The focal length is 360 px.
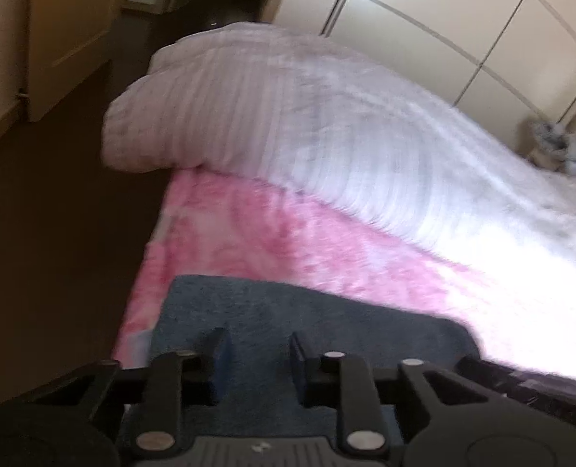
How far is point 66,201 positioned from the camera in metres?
0.911

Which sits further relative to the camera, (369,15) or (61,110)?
(369,15)

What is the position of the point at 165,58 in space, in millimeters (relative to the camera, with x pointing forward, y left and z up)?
(525, 198, 296)

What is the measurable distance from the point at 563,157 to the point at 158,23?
273.2 centimetres

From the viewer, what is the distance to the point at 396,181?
0.515 m

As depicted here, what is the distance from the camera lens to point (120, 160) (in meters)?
0.442

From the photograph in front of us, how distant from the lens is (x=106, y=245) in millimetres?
883

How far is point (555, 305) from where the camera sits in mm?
658

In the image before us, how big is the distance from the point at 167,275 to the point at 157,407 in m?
0.301

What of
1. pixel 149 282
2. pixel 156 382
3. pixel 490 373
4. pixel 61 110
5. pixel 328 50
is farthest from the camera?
pixel 61 110

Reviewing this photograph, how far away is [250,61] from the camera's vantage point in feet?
1.709

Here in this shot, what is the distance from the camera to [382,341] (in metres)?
0.192

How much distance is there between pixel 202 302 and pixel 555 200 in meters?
1.061

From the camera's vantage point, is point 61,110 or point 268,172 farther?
point 61,110

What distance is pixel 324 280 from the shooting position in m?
0.449

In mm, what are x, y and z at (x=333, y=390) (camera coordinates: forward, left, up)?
(97, -14, -45)

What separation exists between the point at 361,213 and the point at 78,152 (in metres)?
1.002
